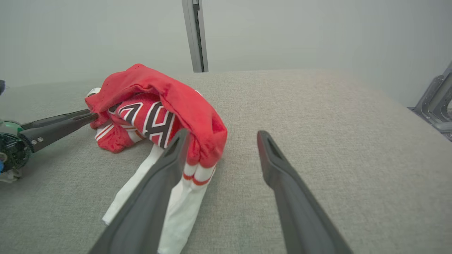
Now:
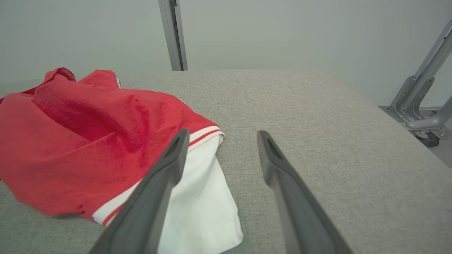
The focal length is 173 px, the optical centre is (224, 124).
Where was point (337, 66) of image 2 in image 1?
[360, 66]
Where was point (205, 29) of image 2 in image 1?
[227, 31]
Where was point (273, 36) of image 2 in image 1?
[294, 37]
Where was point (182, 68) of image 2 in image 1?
[203, 70]
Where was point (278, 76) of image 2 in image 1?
[303, 76]
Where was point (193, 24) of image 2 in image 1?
[215, 27]
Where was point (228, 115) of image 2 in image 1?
[258, 114]
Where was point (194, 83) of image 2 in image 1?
[222, 84]
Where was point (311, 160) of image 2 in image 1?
[344, 158]
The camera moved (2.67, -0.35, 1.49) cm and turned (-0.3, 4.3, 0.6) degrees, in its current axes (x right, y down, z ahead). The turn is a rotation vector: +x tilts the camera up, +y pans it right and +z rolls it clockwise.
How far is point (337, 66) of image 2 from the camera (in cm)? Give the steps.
Same point in image 1: (360, 66)
Lens distortion: small
Corrected for the turn = (360, 66) rotated by (0.3, -4.3, -0.6) degrees = (340, 67)
Shift in x = 340 - 337 = 3 px, too small to triangulate
Depth ≈ 69.8 cm
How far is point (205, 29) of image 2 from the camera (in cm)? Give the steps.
Same point in image 1: (227, 31)
Lens distortion: small
Corrected for the turn = (227, 31) rotated by (0.3, -4.3, -0.6) degrees = (213, 30)
Shift in x = 213 - 205 = 8 px, too small to triangulate
Depth ≈ 61.5 cm
